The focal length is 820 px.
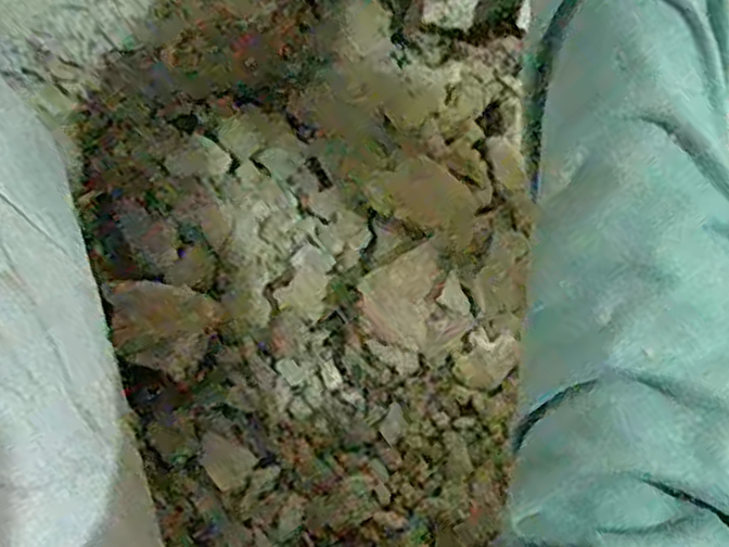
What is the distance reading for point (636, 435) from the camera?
244 millimetres

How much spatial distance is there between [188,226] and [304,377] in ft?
0.470

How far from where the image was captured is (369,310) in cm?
57.5

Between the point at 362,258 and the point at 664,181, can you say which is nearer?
the point at 664,181

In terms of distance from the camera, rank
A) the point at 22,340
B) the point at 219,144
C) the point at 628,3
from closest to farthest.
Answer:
1. the point at 628,3
2. the point at 22,340
3. the point at 219,144

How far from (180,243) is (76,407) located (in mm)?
212

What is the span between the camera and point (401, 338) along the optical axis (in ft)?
1.887

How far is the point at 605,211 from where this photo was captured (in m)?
0.250

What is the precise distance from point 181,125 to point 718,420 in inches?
19.32

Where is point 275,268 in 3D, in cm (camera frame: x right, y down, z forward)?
(-6.6, -0.4, 61.6)

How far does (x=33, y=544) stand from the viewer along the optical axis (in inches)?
12.65

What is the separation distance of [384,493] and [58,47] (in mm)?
352

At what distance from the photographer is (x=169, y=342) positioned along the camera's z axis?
59.4cm

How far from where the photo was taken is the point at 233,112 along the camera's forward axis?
63.7 cm

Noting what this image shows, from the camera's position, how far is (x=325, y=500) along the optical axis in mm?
571

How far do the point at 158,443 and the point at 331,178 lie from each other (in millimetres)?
226

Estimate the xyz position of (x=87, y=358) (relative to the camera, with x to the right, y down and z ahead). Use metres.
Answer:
(-0.159, 0.049, 0.483)

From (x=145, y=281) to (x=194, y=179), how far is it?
8.7 centimetres

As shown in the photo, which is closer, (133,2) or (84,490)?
(84,490)

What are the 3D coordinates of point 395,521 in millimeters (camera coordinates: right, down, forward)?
(21, 167, 553)

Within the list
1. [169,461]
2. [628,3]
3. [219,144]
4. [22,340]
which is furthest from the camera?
[219,144]

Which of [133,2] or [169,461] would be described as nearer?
[133,2]

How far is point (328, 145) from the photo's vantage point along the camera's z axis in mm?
624
